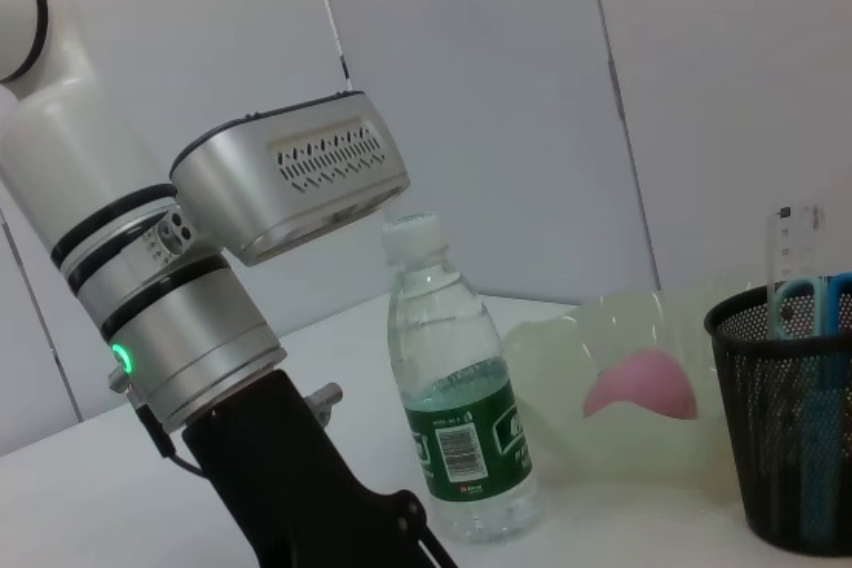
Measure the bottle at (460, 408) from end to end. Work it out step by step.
Physical span ≈ 17.8 cm
Edge pixels: (409, 217), (496, 539)
Span in pixels = √((496 − 409)² + (539 − 217)²) = 334 px
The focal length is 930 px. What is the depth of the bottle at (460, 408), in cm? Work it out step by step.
Distance from the camera = focal length × physical span / span in pixels = 930 × 17.8 / 334 = 49.6 cm
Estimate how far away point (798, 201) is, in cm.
62.8
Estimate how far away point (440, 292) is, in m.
0.481
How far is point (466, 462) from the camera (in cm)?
48.6
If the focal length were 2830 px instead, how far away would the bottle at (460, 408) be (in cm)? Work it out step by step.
Distance from the camera = focal length × physical span / span in pixels = 2830 × 17.8 / 334 = 150.8 cm
